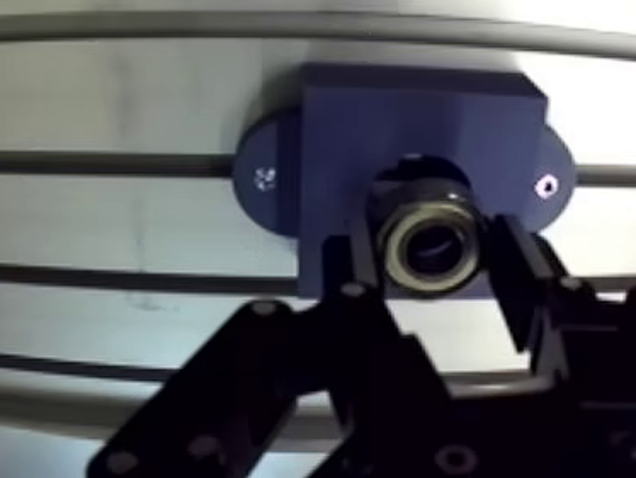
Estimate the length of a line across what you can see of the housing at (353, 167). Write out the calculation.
True size ~ 10.4 cm
Edges: (238, 202), (546, 110)
Size in pixels = sqrt((546 - 238)**2 + (202 - 110)**2) = 321 px
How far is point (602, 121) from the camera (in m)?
0.219
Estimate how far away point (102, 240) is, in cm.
23.6
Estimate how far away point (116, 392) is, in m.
0.272
